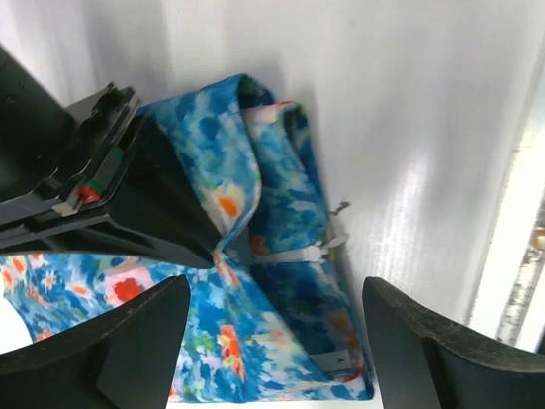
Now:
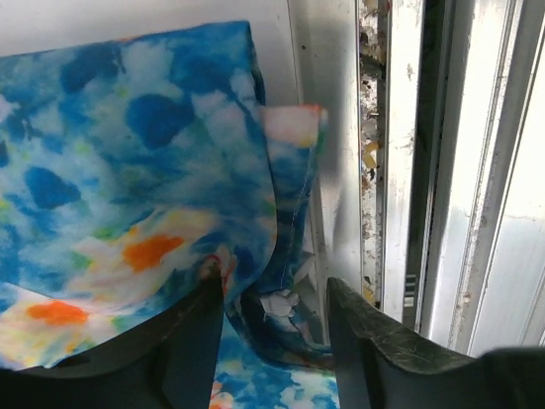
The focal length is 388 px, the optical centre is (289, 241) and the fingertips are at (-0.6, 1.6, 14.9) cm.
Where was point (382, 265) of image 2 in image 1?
[517, 332]
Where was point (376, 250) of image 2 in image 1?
[516, 317]
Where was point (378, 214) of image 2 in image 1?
[529, 287]
